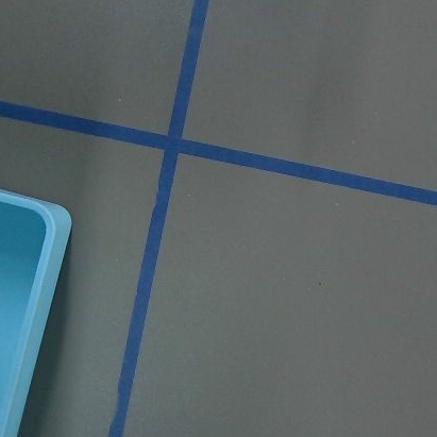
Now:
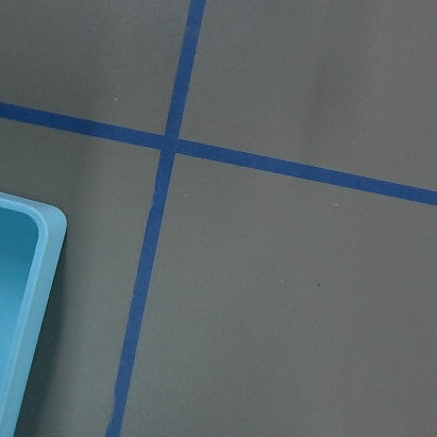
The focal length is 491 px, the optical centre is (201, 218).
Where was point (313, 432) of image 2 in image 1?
[314, 429]
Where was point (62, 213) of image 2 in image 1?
[67, 211]
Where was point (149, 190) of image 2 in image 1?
[153, 190]
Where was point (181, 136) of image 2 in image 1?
[184, 136]
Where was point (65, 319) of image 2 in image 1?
[69, 317]
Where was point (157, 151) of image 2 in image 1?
[161, 151]
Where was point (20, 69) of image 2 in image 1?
[26, 70]
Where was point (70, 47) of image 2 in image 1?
[76, 48]
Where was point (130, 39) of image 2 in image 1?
[134, 41]
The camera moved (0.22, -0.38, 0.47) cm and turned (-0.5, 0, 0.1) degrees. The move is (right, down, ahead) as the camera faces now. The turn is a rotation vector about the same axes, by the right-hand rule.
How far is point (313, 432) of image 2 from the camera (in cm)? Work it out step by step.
Match in image 1: (314, 429)
Lens distortion: small
Without the rotation = (314, 429) rotated by (0.5, 0, -0.1) degrees = (314, 424)
Parallax in y = 424 − 432 = -8 px, too small to triangulate
Estimated depth ≈ 37.7 cm
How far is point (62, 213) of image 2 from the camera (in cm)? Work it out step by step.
Match in image 1: (67, 211)
Lens distortion: small
Without the rotation = (67, 211) rotated by (0.5, 0, -0.1) degrees = (67, 207)
Parallax in y = 207 − 213 = -6 px, too small to triangulate
Estimated depth ≈ 34.5 cm
